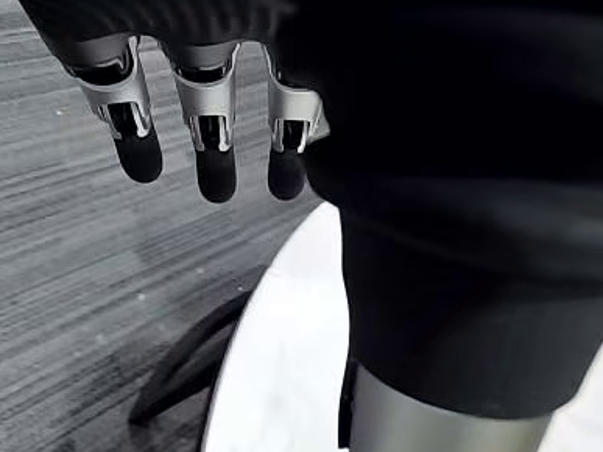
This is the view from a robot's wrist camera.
The distance from the camera to point (342,367) comes out to 375 mm.
Of the two, point (578,360) and point (284,331), the farther is point (284,331).
Between point (287,142) and point (64,181), the lens is nearest to point (287,142).
The image puts point (41,141) at a depth of 773 mm.
The distance between the lens and point (271,356) is 351 mm.
